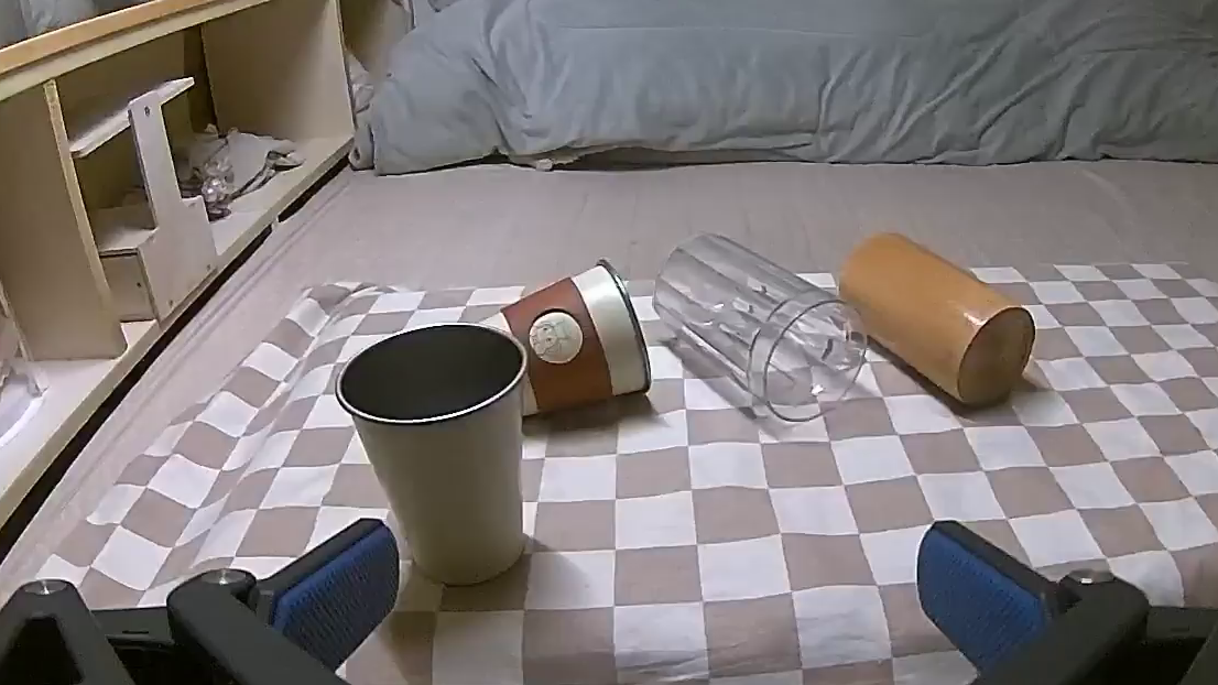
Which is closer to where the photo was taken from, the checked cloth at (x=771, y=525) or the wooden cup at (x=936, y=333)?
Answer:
checked cloth
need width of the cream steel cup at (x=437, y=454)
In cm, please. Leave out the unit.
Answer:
6.7
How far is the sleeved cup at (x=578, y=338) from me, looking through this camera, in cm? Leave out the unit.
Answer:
46.4
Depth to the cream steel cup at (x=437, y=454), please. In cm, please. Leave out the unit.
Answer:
32.6
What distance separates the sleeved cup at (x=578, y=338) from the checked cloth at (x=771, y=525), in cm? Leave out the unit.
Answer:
15.1
